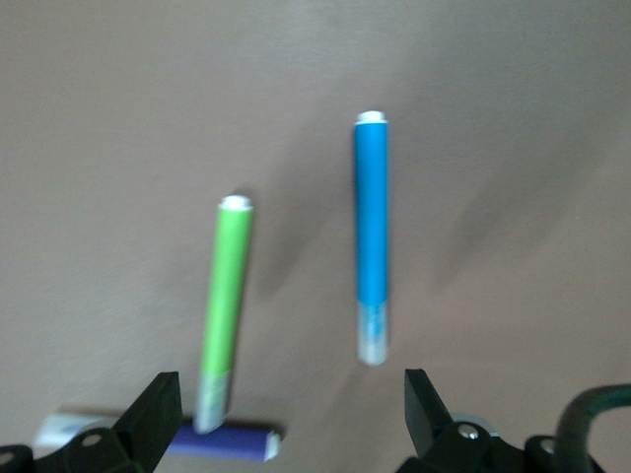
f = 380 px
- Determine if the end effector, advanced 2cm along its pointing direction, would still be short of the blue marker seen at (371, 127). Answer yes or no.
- yes
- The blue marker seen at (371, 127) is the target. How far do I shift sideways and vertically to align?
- 3.7cm right, then 11.0cm up
